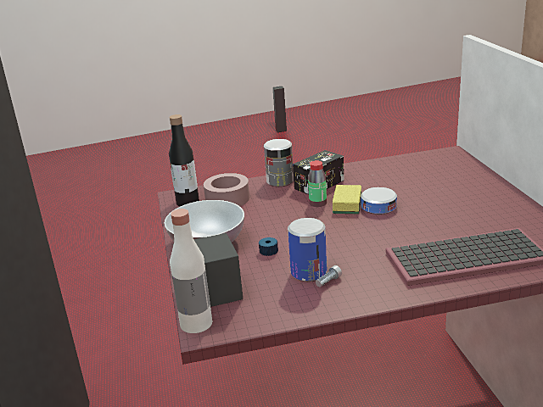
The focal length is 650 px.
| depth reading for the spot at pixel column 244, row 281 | 1.31m |
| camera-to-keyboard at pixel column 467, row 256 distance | 1.31m |
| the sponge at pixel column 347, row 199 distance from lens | 1.54m |
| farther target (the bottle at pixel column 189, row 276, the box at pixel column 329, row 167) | the box |
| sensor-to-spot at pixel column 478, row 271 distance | 1.27m |
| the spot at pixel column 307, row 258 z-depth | 1.27m |
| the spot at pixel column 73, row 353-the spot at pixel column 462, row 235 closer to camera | the spot at pixel column 462, row 235 |
